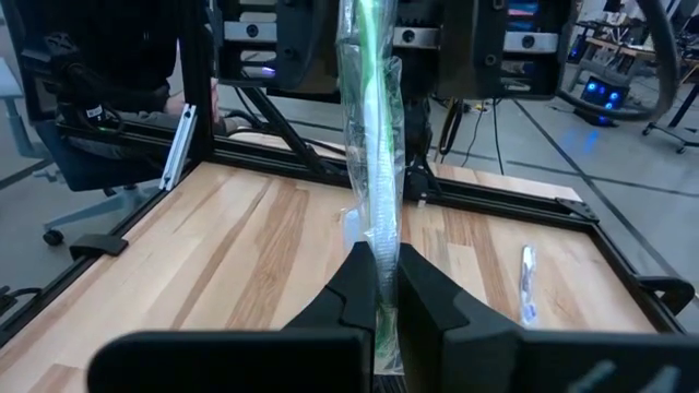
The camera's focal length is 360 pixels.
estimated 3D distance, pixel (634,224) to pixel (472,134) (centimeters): 152.6
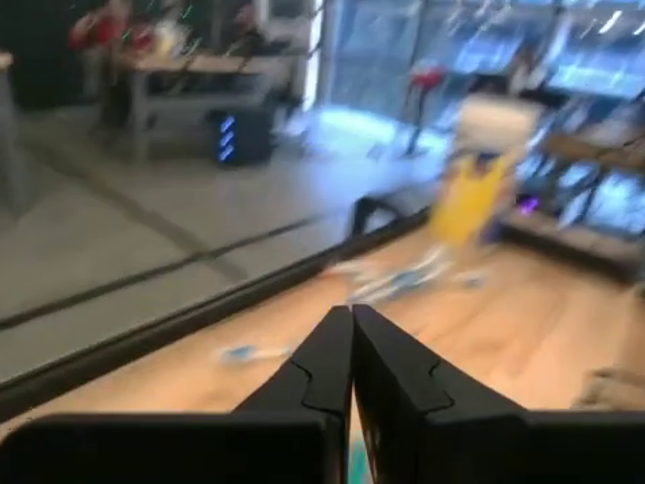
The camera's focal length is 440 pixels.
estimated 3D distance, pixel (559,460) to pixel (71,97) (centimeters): 425.8
